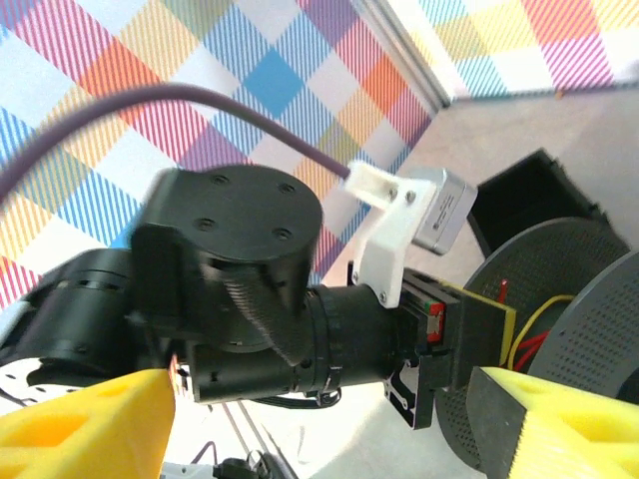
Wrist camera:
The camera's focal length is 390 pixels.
Can you tell me which is farther away, point (x=313, y=174) or point (x=202, y=387)?
Of the two, point (x=313, y=174) and point (x=202, y=387), the farther is point (x=313, y=174).

Can you tell me which is farther away, point (x=105, y=106) or point (x=326, y=439)?
Of the two, point (x=105, y=106) and point (x=326, y=439), the farther is point (x=326, y=439).

Can you tell me which is farther away, point (x=588, y=368) or point (x=633, y=192)?
Of the two, point (x=588, y=368) and point (x=633, y=192), the farther is point (x=633, y=192).

What depth does the camera see point (x=250, y=328) at? In cm, please.
The camera's distance to point (x=250, y=328) comes out to 15.2 cm.

